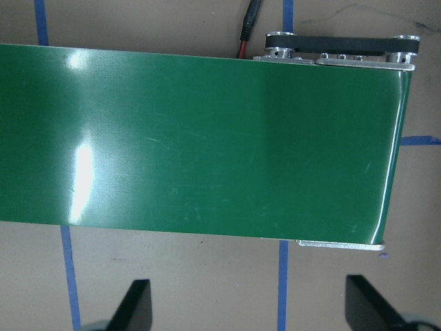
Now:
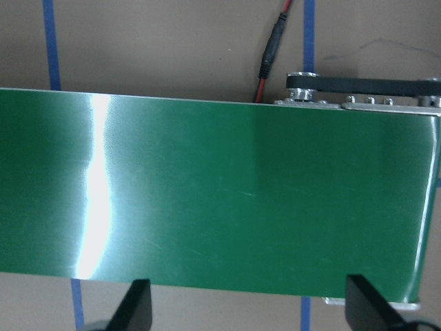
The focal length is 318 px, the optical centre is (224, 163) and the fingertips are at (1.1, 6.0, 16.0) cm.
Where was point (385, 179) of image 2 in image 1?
[355, 130]
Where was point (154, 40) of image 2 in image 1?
[139, 2]
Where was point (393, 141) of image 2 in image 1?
[362, 94]
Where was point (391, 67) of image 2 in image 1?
[364, 29]
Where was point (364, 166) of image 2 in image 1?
[336, 118]
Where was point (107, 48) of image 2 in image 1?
[95, 9]
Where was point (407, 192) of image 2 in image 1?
[375, 142]
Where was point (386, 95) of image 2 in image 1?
[357, 52]
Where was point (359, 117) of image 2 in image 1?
[331, 72]
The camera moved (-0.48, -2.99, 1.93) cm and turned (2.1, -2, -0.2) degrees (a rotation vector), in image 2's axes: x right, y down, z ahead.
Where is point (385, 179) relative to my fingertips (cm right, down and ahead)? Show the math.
In image 1: (355, 130)
Lens distortion: small
Corrected for the turn = (355, 130) rotated by (-2.1, 2, 0.2) degrees = (368, 142)
Shift in y = 142 - 179 = -37 px
Pixels from centre = 142 - 163 = -21 px
Depth = (focal length * move down - pixels from centre * move ahead) / shift = (318 * (-2.99) - (-21) * 1.93) / (-37) = (-950.82 - (-40.53)) / (-37) = -910.29 / (-37) = 24.6 cm
Right of the camera = (x - centre x) * depth / focal length = (385 - 224) * 24.6 / 318 = 12.5 cm
Down from the camera = (y - centre y) * depth / focal length = (179 - 163) * 24.6 / 318 = 1.2 cm
From the fingertips = (right, down, depth) - fingertips = (12.5, 1.2, 24.6) - (1.1, 6.0, 16.0) = (11.4, -4.8, 8.6) cm
Between the fingers? no
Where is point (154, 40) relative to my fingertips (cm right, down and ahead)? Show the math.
In image 1: (139, 2)
Lens distortion: small
Corrected for the turn = (139, 2) rotated by (-2.1, 2, 0.2) degrees = (153, 17)
Shift in y = 17 - 40 = -23 px
Pixels from centre = 17 - 163 = -146 px
Depth = (focal length * move down - pixels from centre * move ahead) / shift = (318 * (-2.99) - (-146) * 1.93) / (-23) = (-950.82 - (-281.78)) / (-23) = -669.04 / (-23) = 29.1 cm
Right of the camera = (x - centre x) * depth / focal length = (154 - 224) * 29.1 / 318 = -6.4 cm
Down from the camera = (y - centre y) * depth / focal length = (40 - 163) * 29.1 / 318 = -11.3 cm
From the fingertips = (right, down, depth) - fingertips = (-6.4, -11.3, 29.1) - (1.1, 6.0, 16.0) = (-7.5, -17.3, 13.1) cm
Between the fingers? no
